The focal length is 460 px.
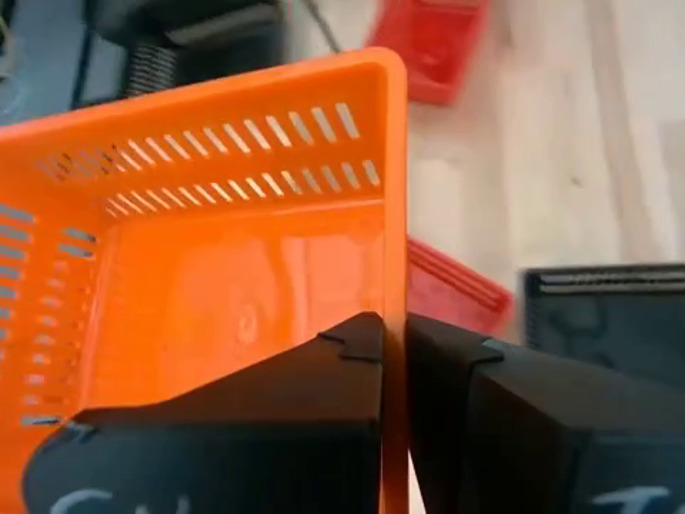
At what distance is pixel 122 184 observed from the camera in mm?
200

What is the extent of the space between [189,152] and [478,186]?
374 mm

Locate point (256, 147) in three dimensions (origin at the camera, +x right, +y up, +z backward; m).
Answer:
(-0.032, 0.041, -0.173)

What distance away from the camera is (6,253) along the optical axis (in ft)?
0.623

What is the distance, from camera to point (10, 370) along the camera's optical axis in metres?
0.188

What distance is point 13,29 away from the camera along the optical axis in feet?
5.727

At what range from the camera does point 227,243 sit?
0.205 m

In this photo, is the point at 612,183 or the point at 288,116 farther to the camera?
the point at 612,183

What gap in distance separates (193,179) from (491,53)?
1.512 feet

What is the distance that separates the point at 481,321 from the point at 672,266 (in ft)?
0.559

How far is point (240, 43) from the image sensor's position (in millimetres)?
609

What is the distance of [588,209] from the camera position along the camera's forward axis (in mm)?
443

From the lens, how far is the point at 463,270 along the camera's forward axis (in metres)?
0.420

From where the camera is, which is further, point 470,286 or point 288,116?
point 470,286

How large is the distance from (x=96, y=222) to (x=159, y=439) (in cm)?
21.6

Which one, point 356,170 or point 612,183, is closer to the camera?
point 356,170

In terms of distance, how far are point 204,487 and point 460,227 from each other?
1.535 feet

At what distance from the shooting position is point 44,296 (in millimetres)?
202

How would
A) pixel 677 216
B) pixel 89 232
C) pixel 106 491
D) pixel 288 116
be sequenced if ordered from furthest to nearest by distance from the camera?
pixel 677 216, pixel 89 232, pixel 288 116, pixel 106 491

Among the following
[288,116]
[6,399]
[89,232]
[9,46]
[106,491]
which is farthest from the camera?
[9,46]

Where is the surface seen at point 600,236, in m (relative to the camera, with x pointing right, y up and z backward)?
(0.243, 0.020, -0.432)

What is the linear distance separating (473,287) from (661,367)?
0.168 metres

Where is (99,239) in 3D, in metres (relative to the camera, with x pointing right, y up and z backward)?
(-0.119, 0.009, -0.226)
